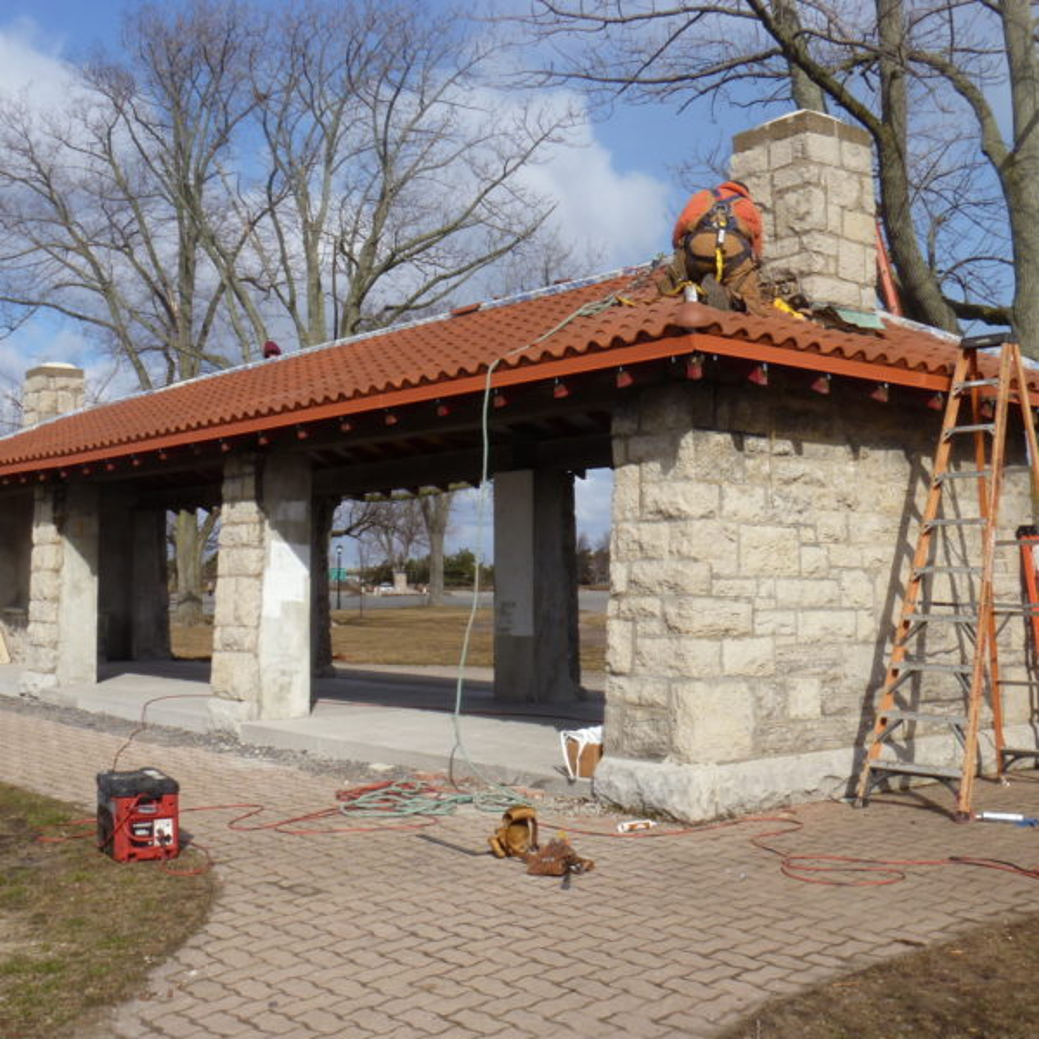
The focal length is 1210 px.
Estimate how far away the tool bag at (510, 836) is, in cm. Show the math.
Opposite edges: (521, 804), (521, 861)
True span: about 29.7 cm
Span in pixels = 861 - 804 = 57 px
Depth = focal length * true span / span in pixels = 1210 * 29.7 / 57 = 630.5 cm
